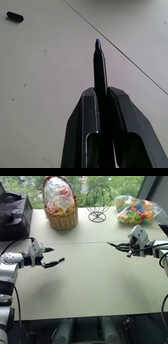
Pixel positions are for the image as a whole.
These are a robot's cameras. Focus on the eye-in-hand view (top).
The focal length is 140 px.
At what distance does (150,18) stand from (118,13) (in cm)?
7.6

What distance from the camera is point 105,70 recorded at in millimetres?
95

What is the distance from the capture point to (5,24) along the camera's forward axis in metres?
0.277

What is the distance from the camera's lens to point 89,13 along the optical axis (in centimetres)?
32.1

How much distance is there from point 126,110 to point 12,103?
183mm

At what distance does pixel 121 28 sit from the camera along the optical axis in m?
0.304

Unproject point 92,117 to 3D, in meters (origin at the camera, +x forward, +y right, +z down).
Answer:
(0.063, 0.004, 0.015)

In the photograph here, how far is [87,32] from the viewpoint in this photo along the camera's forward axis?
289mm

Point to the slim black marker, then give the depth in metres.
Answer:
(100, 68), 0.094 metres

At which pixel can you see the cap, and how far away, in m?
(14,17), 0.279 m

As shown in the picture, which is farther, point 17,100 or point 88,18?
point 88,18

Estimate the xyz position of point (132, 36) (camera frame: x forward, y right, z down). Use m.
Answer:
(0.296, 0.104, -0.102)

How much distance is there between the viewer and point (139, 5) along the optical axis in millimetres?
355

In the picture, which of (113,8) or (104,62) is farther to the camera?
(113,8)

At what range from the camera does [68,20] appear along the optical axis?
0.994ft

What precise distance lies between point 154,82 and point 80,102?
21.1 cm

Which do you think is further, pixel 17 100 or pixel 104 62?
pixel 17 100

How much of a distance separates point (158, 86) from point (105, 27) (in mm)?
164

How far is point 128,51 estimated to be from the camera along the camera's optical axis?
273 mm
